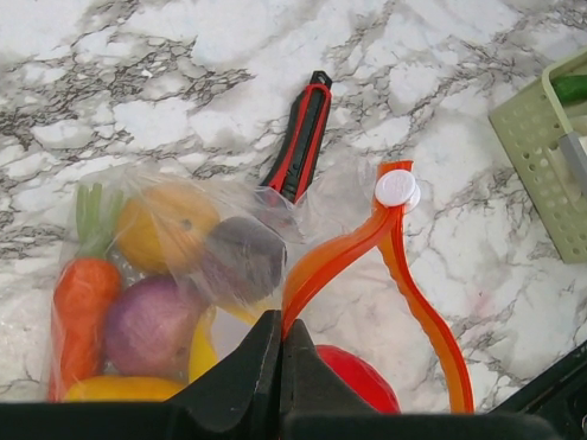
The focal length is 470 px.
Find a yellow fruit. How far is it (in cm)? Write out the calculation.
Pixel: (164, 224)
Edges: (142, 270), (186, 185)
Apparent size = √((186 − 142)² + (270 − 185)²) = 96 px
Actual size ≈ 6.4 cm
Depth = focal length × actual size / apparent size = 470 × 6.4 / 96 = 31.3 cm
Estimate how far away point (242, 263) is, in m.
0.27
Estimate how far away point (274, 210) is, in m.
0.38
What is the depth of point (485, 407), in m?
0.45
